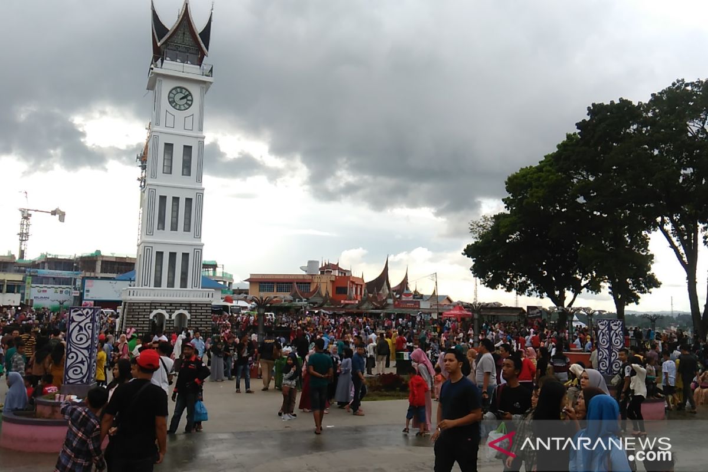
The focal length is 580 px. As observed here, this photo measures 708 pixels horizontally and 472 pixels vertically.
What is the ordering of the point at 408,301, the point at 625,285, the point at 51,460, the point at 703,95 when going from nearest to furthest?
the point at 51,460
the point at 703,95
the point at 625,285
the point at 408,301

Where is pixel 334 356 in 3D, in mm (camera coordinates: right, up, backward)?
(-442, -2782, -13445)

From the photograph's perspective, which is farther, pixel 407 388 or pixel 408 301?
pixel 408 301

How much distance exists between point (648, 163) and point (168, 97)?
28824 mm

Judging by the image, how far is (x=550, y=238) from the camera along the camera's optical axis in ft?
121

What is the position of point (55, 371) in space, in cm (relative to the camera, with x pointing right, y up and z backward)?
(-490, -222, -958)

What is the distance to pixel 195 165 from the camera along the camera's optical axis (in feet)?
125

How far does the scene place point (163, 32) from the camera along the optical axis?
40812mm

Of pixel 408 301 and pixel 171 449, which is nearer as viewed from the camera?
pixel 171 449

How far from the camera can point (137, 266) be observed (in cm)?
3775

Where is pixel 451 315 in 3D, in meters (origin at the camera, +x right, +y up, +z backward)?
(6.29, -5.15, -37.81)

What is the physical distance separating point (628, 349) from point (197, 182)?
101 feet

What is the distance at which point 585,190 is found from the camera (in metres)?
31.5

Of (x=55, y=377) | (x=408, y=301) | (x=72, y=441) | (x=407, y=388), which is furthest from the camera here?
(x=408, y=301)

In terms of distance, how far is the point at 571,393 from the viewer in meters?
7.95

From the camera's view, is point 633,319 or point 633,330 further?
point 633,319

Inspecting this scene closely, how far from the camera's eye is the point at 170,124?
3791 cm

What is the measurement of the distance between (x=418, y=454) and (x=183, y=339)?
1243 centimetres

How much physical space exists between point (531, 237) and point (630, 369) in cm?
2851

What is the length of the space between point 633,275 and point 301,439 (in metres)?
30.1

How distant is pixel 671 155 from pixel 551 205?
8.49 meters

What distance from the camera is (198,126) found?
3856cm

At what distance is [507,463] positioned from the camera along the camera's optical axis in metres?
5.06
